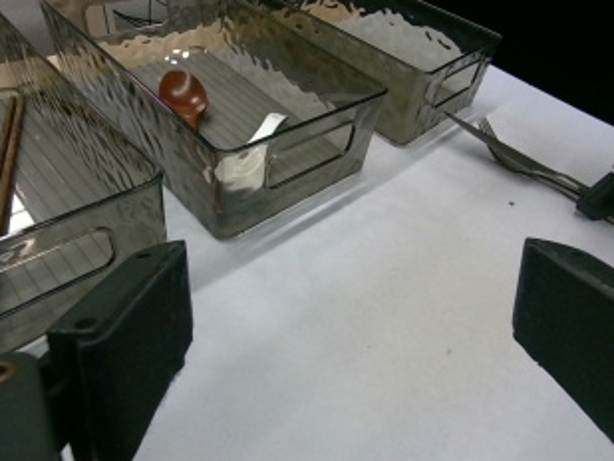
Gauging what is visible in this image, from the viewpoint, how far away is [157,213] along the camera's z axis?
23.5cm

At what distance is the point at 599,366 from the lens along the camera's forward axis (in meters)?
0.072

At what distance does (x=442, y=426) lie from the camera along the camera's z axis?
0.754 ft

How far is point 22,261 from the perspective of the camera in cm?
19.3

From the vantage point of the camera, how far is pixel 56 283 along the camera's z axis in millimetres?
256

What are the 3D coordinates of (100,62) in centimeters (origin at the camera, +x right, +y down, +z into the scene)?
(-15.0, -12.2, 31.7)

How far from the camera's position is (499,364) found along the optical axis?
0.261 m

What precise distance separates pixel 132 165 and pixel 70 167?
0.104m

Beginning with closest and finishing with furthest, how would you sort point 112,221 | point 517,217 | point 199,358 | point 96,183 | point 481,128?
1. point 112,221
2. point 199,358
3. point 96,183
4. point 517,217
5. point 481,128

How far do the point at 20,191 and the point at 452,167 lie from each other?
347 mm

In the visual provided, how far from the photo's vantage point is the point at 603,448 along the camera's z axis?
23.3 cm

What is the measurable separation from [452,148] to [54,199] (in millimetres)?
343

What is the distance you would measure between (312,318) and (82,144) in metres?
0.202

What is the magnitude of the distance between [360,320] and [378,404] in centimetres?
5.2

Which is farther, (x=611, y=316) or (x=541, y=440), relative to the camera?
(x=541, y=440)

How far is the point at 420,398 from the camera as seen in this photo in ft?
0.785

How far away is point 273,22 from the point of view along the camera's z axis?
1.262 ft

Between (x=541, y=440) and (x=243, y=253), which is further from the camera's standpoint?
(x=243, y=253)

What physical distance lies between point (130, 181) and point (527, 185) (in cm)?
33.8

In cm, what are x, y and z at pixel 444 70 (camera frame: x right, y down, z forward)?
(11.9, -13.9, 37.1)

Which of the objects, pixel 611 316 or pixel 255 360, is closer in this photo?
pixel 611 316

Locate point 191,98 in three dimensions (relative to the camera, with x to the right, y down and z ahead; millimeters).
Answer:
(-99, -114, 376)

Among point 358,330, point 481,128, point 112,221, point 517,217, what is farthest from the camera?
point 481,128
